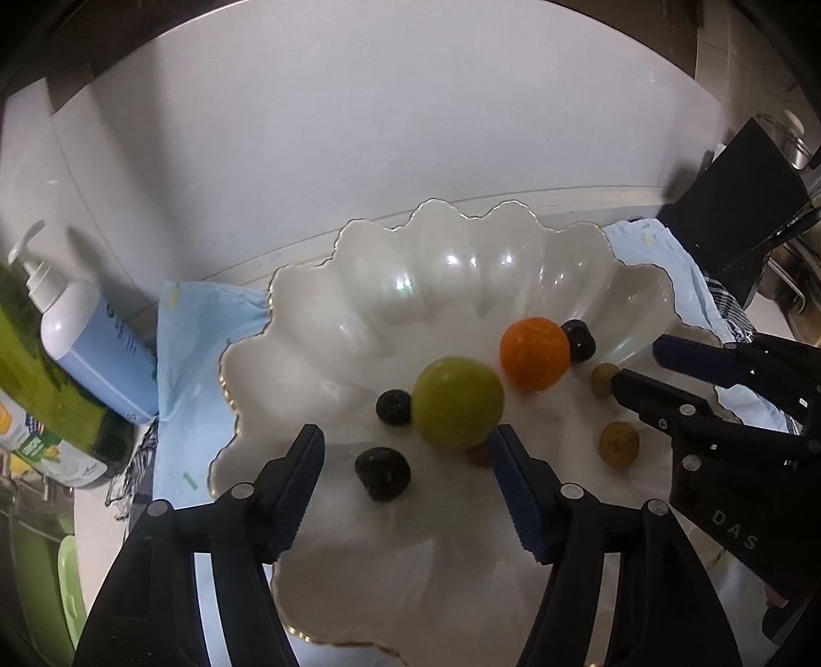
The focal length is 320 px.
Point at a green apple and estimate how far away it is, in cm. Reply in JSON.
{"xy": [457, 403], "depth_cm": 14.1}
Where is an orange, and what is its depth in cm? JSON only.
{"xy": [535, 352], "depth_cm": 16.9}
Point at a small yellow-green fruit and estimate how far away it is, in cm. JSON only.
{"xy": [605, 378], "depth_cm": 17.3}
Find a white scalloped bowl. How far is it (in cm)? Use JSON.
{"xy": [462, 267], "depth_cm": 22.5}
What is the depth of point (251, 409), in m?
0.141
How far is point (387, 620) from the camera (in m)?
0.091
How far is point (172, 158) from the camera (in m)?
0.127
